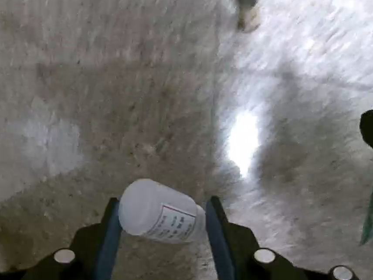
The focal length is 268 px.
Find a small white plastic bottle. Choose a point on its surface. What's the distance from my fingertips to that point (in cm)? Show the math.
Where the fingertips would meet: at (162, 208), depth: about 13.1 cm
Small white plastic bottle: at (157, 212), depth: about 10.6 cm
Forward = object depth - fingertip depth = 10.6 - 13.1 = -2.5 cm
Right of the fingertips: about -0.2 cm
Down from the fingertips: about -0.5 cm
Total distance = sqrt(forward^2 + right^2 + down^2) = sqrt((-2.5)^2 + (-0.2)^2 + (-0.5)^2) = 2.6 cm
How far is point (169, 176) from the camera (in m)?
0.29
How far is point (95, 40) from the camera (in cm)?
29.6
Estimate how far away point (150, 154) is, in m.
0.29
